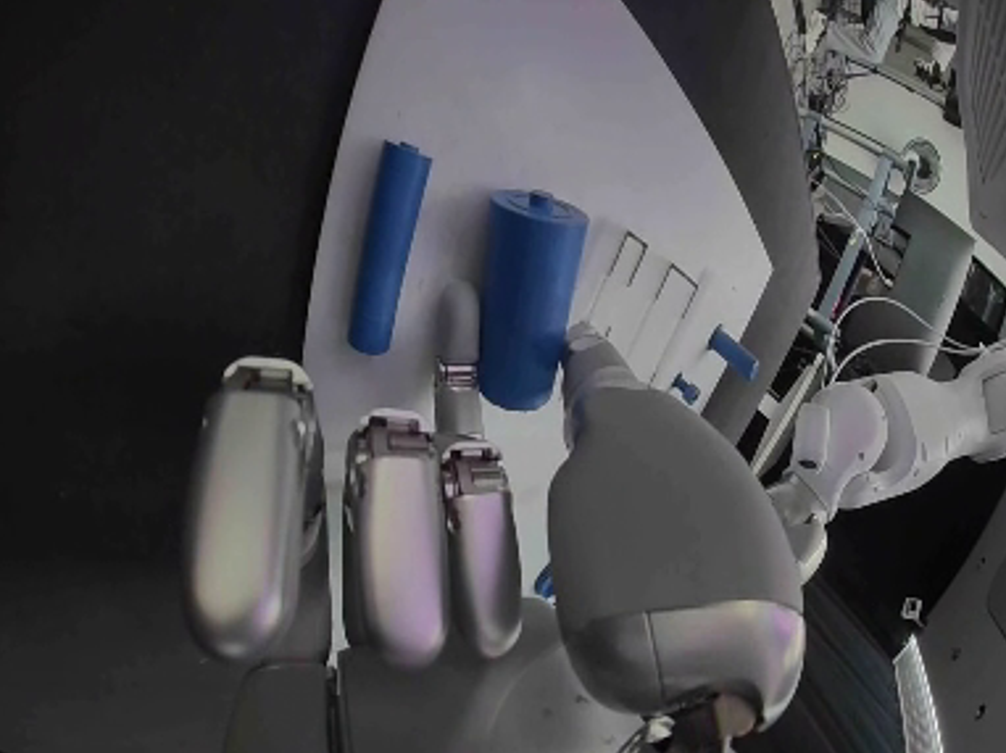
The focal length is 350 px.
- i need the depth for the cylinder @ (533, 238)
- That's 4.0 in.
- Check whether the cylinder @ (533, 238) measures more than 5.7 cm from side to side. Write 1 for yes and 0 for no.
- 0
